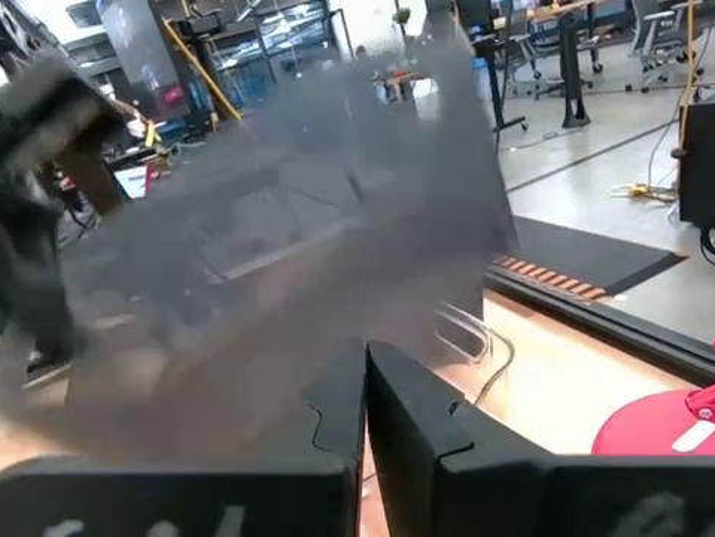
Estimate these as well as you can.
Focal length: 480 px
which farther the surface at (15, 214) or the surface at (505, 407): the surface at (505, 407)
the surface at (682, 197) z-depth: 2.20 m
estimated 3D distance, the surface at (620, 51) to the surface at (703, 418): 6.18 m
